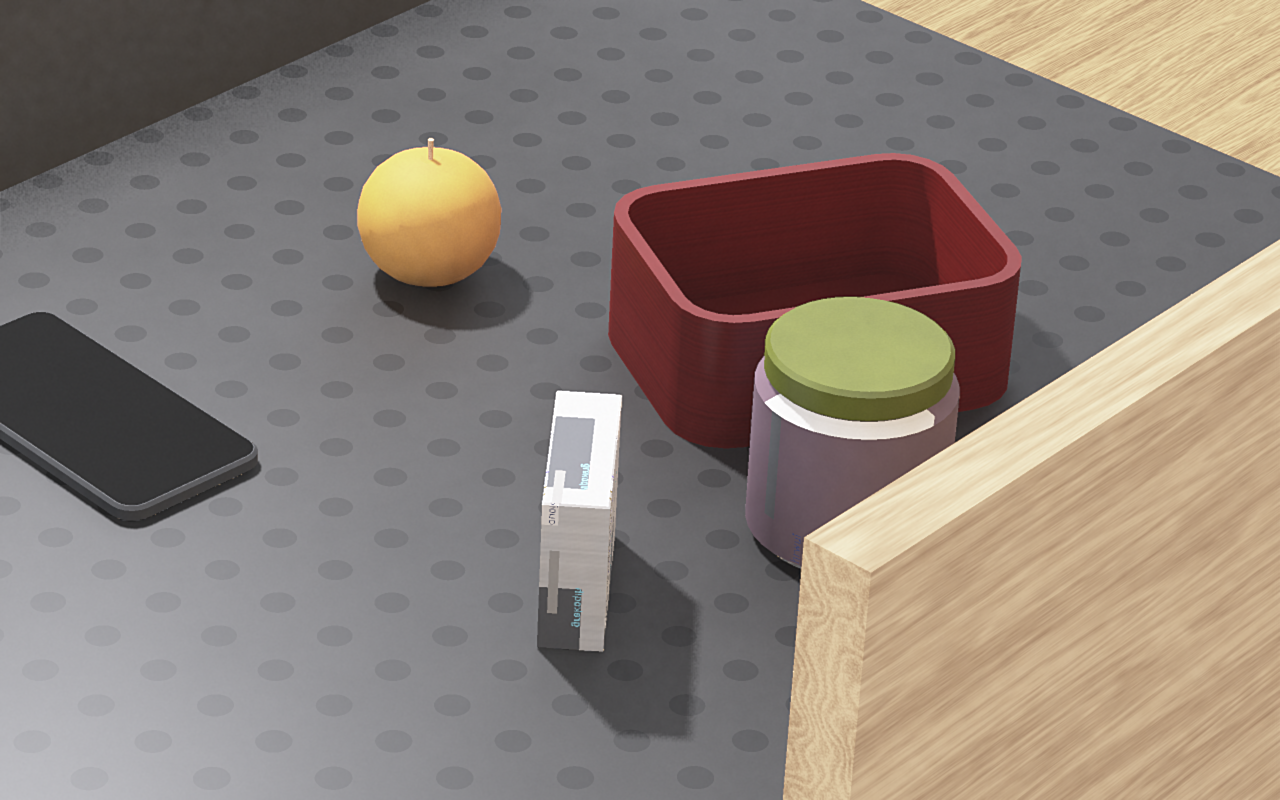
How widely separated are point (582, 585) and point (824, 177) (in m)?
0.321

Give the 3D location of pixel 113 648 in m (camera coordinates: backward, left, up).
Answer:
(-1.612, 0.216, -0.102)

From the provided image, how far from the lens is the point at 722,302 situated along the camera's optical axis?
186.1cm

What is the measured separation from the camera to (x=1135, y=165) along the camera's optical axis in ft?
6.561

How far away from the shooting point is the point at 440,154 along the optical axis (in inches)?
72.77

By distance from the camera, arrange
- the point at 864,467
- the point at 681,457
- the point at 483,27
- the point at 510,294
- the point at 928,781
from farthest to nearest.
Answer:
the point at 483,27
the point at 510,294
the point at 681,457
the point at 864,467
the point at 928,781

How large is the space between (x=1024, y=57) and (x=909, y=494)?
2.842 metres

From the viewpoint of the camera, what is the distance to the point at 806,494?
1.654 meters

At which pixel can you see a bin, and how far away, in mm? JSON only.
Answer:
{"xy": [796, 263], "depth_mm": 1870}

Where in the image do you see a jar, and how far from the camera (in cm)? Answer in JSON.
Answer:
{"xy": [843, 413], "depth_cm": 163.2}

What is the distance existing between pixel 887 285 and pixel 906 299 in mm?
132

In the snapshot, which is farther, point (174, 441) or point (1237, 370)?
point (174, 441)

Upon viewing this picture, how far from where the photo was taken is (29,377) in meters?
1.768

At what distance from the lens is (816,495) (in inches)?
65.05

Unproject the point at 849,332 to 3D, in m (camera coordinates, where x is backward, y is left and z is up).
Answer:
(-1.666, -0.089, 0.029)

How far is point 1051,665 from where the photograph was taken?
99.6cm

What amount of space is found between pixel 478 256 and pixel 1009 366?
0.254 m

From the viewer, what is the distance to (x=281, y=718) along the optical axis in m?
1.577

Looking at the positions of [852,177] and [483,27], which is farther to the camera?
[483,27]
